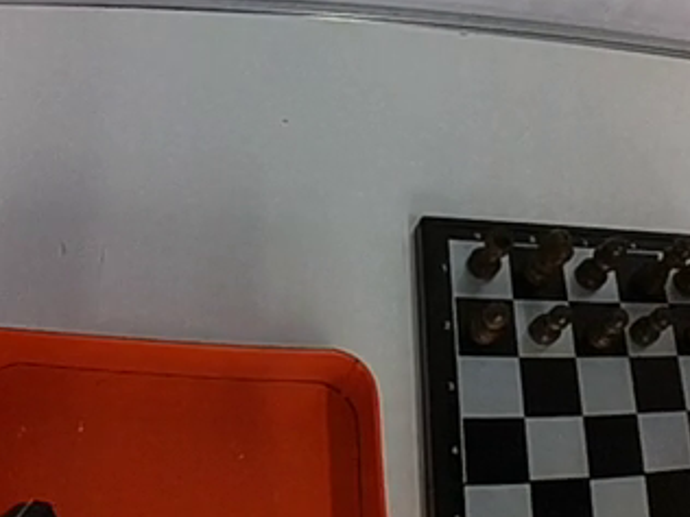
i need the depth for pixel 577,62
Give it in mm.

486

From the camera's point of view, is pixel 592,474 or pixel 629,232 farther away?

pixel 629,232

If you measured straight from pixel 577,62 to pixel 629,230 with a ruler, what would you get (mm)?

132

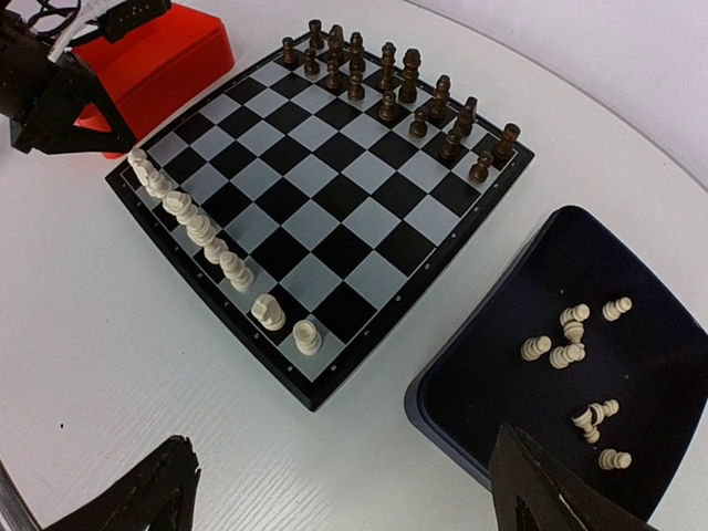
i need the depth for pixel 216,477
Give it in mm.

221

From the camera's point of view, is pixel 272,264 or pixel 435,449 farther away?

pixel 272,264

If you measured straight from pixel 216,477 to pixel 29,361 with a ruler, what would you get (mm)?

203

